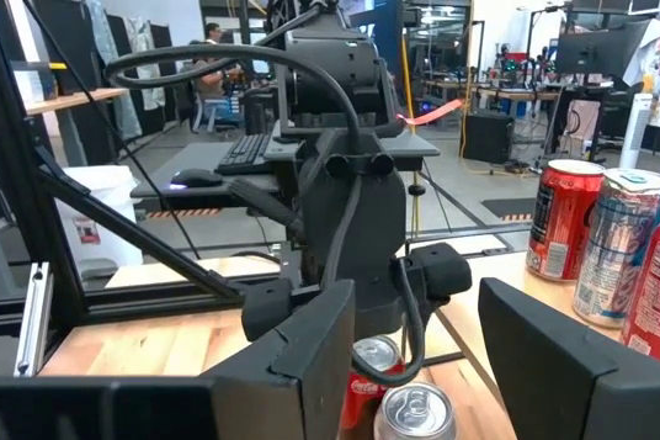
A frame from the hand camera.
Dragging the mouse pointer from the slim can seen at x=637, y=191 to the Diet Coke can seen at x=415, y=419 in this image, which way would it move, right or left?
left
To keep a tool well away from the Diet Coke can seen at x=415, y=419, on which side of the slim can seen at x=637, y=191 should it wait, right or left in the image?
right
